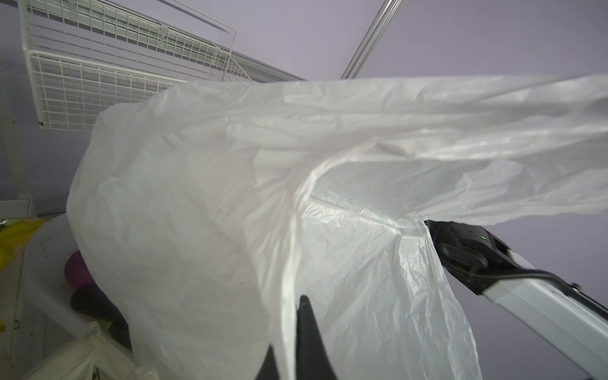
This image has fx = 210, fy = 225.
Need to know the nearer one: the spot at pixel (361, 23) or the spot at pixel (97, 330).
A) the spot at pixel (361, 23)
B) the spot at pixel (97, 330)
B
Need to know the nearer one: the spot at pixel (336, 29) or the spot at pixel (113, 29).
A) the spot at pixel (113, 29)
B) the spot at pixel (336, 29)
A
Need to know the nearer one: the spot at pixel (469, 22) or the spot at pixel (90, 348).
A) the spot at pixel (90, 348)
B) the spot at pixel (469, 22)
A
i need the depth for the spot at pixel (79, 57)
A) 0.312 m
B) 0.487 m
A
